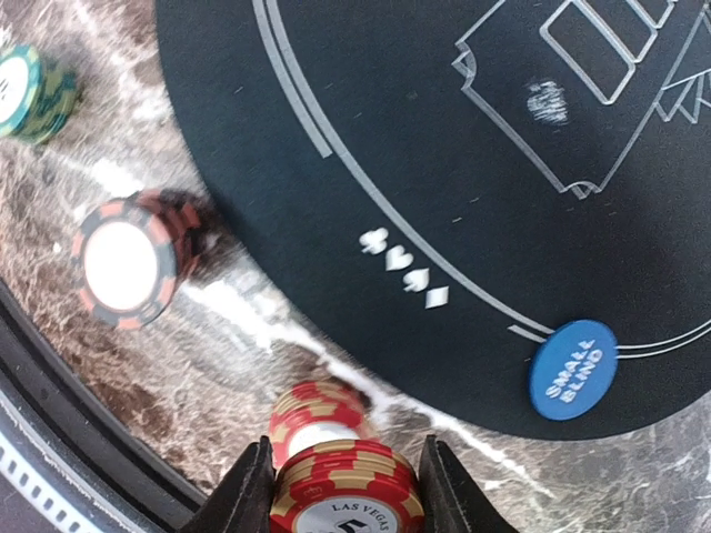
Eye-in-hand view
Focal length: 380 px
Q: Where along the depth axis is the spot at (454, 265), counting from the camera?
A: 14.1cm.
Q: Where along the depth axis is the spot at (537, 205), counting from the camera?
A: 13.8cm.
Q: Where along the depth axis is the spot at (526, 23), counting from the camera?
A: 12.7cm.
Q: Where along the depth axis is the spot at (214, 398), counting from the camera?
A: 14.8cm.
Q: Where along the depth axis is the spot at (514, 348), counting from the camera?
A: 14.6cm.
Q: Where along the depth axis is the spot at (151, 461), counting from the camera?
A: 15.2cm.
